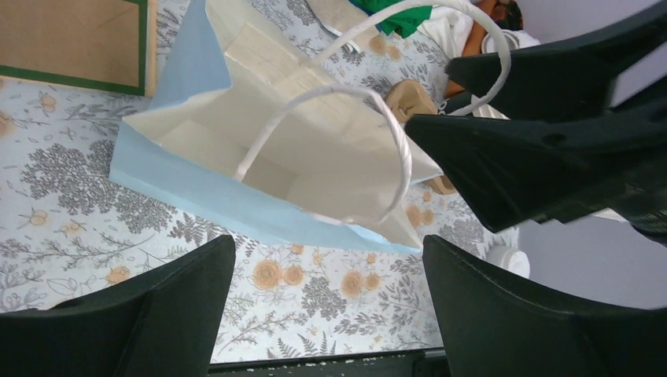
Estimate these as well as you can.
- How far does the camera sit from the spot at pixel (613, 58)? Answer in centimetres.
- 17.3 centimeters
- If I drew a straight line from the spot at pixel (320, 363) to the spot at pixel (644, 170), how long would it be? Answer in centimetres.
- 48.1 centimeters
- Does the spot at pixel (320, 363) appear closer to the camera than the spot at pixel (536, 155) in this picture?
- no
